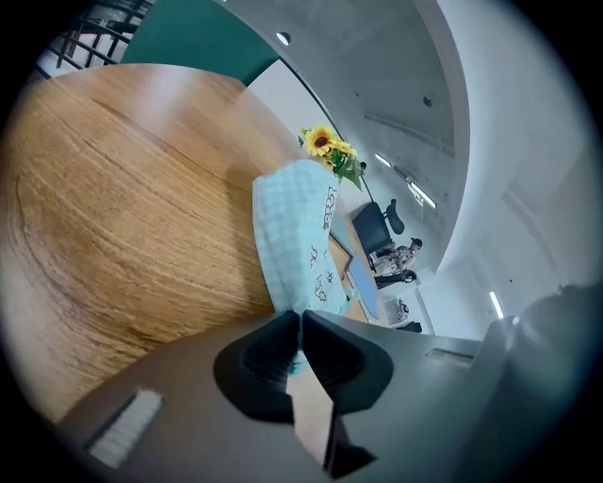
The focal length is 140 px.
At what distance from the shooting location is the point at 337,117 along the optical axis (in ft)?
12.801

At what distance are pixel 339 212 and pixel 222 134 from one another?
1.749ft

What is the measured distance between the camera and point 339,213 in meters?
0.595

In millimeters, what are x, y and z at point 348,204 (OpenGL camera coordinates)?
(364, 280, -1063)

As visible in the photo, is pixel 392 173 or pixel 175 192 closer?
pixel 175 192

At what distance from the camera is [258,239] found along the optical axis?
0.403 feet

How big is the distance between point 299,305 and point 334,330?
0.145 ft

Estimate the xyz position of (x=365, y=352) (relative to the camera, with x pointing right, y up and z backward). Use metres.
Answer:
(0.028, -0.050, -0.051)

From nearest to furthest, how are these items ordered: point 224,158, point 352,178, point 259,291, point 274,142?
1. point 259,291
2. point 224,158
3. point 274,142
4. point 352,178

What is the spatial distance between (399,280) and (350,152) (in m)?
1.938

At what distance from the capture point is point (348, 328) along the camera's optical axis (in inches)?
2.83

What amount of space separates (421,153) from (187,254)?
4.725m

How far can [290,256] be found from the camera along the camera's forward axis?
0.383 feet

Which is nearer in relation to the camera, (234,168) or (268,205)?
(268,205)

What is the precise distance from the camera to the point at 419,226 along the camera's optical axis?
3849 millimetres

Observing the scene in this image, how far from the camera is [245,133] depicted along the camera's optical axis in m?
0.215

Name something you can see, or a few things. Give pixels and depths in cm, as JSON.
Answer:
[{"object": "pouch", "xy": [293, 235], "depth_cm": 11.7}]

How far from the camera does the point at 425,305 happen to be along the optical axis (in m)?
3.005
